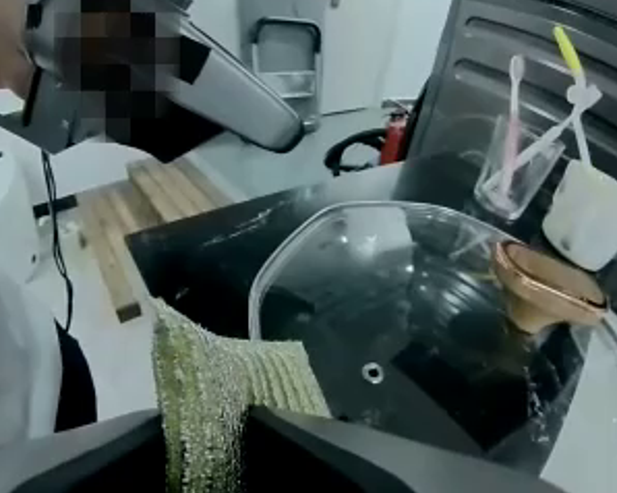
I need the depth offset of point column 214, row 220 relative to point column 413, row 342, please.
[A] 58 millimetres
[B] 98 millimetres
A
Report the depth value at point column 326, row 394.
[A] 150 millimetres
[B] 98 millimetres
A
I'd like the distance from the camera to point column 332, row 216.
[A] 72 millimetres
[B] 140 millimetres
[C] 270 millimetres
C
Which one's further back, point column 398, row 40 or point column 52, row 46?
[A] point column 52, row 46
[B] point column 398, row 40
B
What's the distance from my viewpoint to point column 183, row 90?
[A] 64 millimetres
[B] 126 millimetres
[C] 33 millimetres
B
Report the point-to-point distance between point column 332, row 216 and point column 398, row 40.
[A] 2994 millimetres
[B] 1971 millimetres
A
